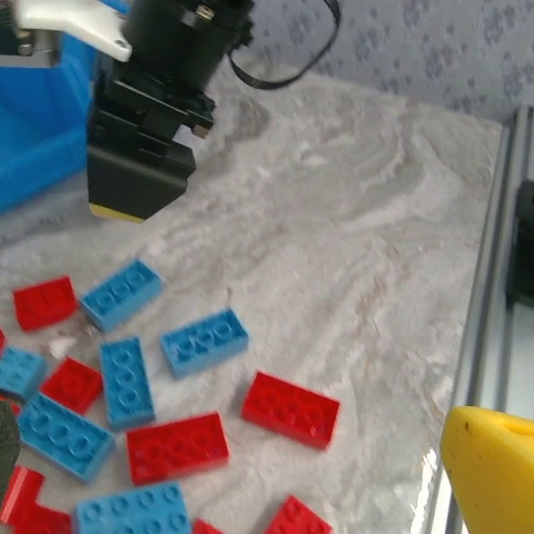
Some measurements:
Project the fingertip-to-blue lego at 53,431 vector onto the approach axis: how long is it (mm)? Just the number.
143
Along the approach vector, what's the offset from the TCP to the marble at 328,217 (mm)? Just the number.
380
How far is the red lego at 286,408 from my fingertips (mm)? Just the number.
231
What lateral correction lines the TCP up with the blue lego at 53,431 (mm)?
left 113
